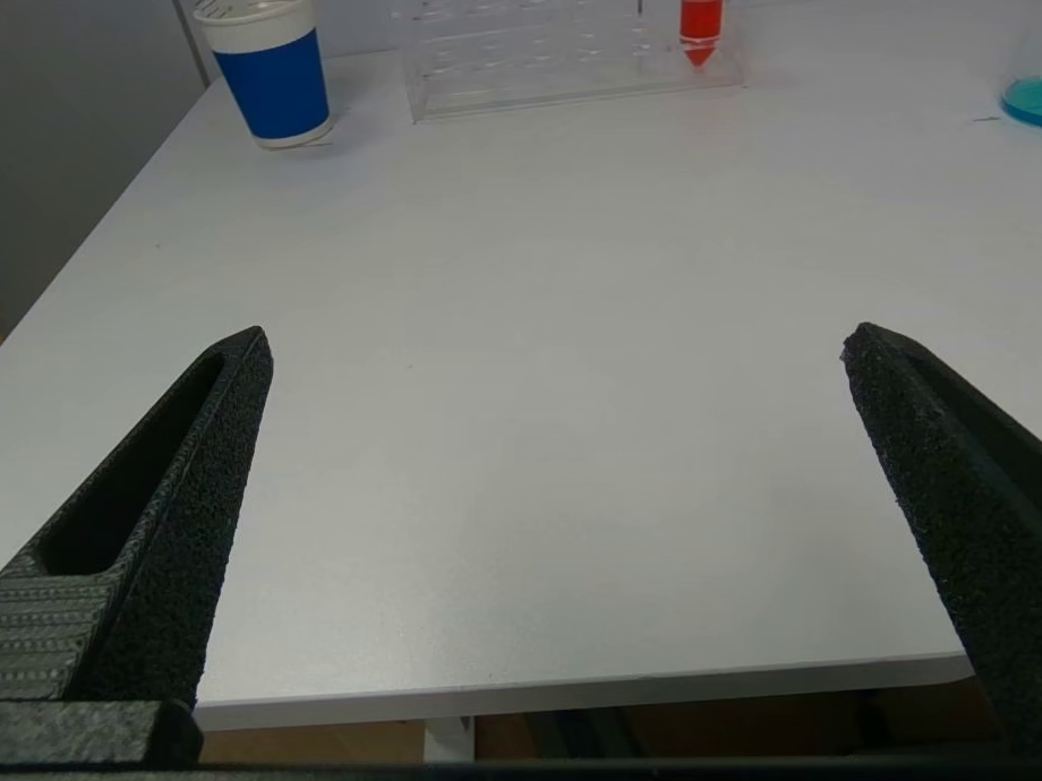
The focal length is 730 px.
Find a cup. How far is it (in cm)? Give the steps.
Location: (259, 24)
Edge pixels: (223, 74), (320, 59)
Span in pixels = sqrt((320 - 223)^2 + (74 - 59)^2) = 98 px
True span: about 6.7 cm
Distance from the camera = focal length * true span / span in pixels = 730 * 6.7 / 98 = 49.9 cm
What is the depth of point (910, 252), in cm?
34.6
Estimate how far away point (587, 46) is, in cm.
56.6
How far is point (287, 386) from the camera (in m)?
0.329
